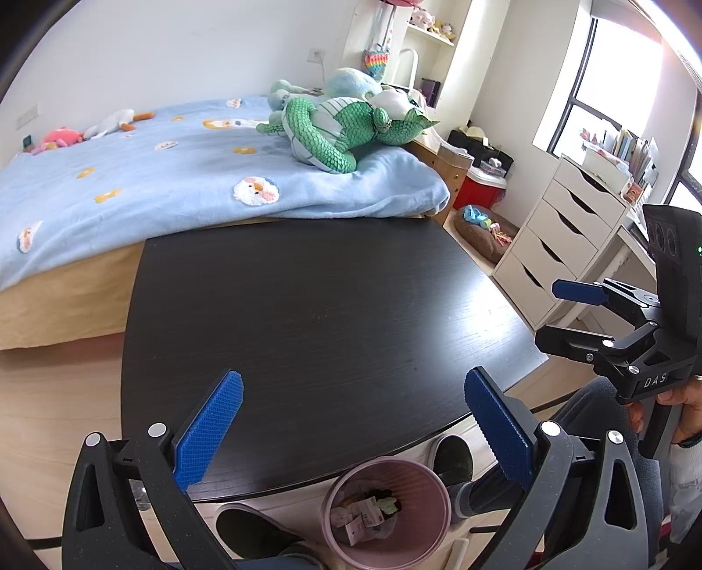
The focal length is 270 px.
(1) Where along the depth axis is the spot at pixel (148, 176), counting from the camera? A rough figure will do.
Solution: 43 cm
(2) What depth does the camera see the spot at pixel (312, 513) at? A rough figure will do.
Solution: 45 cm
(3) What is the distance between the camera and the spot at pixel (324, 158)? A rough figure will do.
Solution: 49 cm
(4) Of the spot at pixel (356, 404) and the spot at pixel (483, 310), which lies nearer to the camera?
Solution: the spot at pixel (356, 404)
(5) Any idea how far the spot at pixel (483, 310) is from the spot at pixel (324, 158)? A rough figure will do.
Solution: 41 cm
